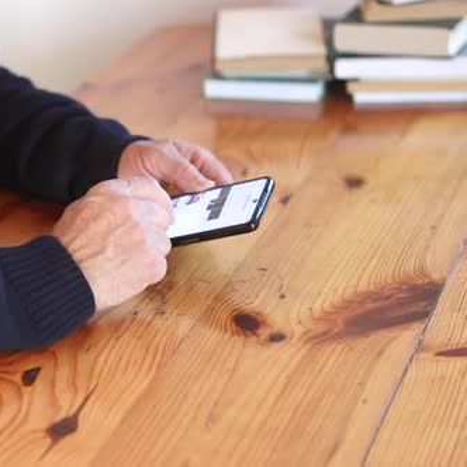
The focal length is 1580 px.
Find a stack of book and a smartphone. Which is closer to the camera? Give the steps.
Stack of book: at (269, 55), depth ~ 199.8 cm
Smartphone: at (220, 211), depth ~ 159.5 cm
Depths: 159.5 < 199.8
Answer: smartphone
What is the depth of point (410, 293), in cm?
150.5
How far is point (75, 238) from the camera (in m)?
1.517
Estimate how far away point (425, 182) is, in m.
1.722
